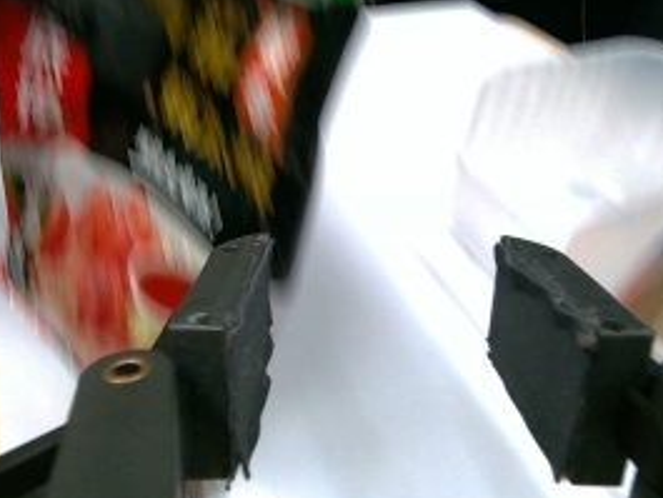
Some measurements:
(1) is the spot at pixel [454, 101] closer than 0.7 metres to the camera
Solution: yes
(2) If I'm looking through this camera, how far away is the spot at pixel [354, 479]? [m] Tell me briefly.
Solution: 0.207 metres or so.
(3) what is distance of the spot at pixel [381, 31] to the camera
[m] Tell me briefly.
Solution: 0.527 metres.
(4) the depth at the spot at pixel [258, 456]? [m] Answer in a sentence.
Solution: It's 0.211 metres away.
